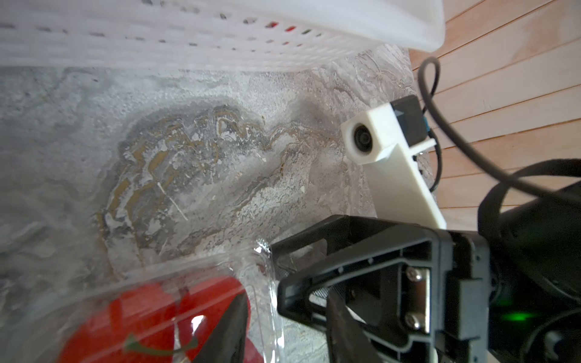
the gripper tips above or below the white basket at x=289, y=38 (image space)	below
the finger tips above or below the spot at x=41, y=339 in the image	above
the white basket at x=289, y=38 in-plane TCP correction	right: 2mm; up: 103mm
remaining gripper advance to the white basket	56mm
